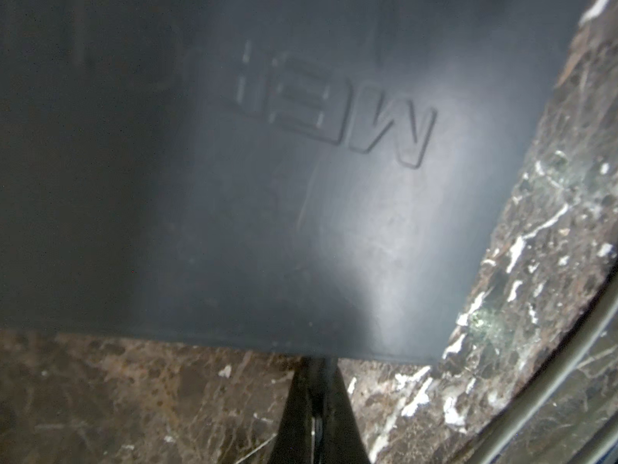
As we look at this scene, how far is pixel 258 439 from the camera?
10.3 cm

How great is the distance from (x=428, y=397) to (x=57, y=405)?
0.14 m

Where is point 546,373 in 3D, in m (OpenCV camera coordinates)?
(0.110, 0.061, 0.117)

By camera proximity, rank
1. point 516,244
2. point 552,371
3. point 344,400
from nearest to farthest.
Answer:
point 344,400, point 516,244, point 552,371

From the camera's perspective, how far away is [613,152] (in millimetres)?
90

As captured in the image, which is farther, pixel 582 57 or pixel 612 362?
pixel 612 362

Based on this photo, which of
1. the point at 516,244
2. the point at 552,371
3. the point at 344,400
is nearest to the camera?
the point at 344,400

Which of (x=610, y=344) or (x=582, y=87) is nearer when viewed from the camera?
(x=582, y=87)

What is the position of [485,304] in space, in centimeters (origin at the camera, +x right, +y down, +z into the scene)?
(7.0, 2.7, 10.1)

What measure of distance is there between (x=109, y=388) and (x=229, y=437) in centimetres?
4.5

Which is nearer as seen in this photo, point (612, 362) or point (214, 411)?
point (214, 411)

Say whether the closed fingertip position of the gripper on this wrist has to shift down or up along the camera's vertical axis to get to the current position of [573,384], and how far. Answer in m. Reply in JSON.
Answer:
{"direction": "down", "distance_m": 0.020}

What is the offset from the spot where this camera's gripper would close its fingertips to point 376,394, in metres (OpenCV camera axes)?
(0.026, 0.011, 0.011)

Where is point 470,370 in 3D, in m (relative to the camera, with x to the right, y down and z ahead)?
(0.070, 0.056, 0.111)

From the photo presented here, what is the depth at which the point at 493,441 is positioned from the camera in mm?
120

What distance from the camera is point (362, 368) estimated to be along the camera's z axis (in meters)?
0.10

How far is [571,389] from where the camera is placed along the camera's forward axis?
0.416 feet

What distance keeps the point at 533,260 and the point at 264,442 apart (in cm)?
12.5

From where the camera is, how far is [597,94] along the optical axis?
83mm

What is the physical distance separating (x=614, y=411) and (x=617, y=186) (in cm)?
12.9

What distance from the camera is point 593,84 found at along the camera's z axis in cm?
8.2

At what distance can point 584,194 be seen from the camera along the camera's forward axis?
0.09 m

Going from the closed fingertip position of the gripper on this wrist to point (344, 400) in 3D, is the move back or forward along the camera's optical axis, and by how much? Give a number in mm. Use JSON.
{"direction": "back", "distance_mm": 19}

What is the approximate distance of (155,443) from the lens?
0.10 meters

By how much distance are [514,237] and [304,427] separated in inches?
3.68

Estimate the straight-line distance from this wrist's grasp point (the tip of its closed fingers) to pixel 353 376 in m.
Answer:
0.02

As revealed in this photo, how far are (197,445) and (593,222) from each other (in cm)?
17.1
